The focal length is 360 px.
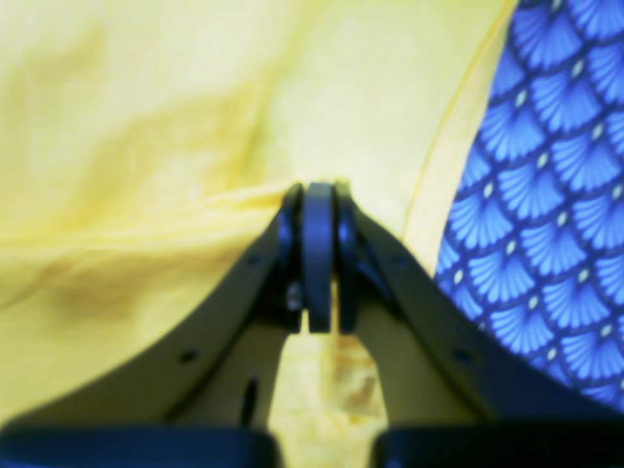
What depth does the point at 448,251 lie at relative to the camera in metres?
0.16

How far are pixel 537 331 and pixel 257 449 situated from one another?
0.559 feet

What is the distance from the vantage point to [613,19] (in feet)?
0.48

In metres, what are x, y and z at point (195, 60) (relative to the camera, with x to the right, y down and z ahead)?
(-0.045, -0.068, 0.141)

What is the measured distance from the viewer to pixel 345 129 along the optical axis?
14.7 cm

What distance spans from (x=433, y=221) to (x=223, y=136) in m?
0.10

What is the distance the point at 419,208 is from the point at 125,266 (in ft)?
0.41

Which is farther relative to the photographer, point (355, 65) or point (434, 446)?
point (355, 65)

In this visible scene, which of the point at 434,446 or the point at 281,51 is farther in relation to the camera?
the point at 281,51

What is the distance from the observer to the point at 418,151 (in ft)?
0.49

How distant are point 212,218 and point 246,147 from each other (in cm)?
3.2

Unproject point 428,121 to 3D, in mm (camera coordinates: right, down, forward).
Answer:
(49, -47, 147)

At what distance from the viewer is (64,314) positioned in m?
0.15

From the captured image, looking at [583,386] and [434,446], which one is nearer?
[434,446]

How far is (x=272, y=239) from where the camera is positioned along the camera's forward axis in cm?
9.3

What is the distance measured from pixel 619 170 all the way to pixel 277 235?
16.4 cm

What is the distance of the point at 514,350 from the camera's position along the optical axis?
6.46 inches

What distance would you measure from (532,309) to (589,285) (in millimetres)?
30

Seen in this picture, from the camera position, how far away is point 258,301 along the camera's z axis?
74 mm

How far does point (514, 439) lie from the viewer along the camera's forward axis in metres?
0.04

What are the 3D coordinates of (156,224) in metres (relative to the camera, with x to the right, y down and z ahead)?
(-0.063, -0.004, 0.148)
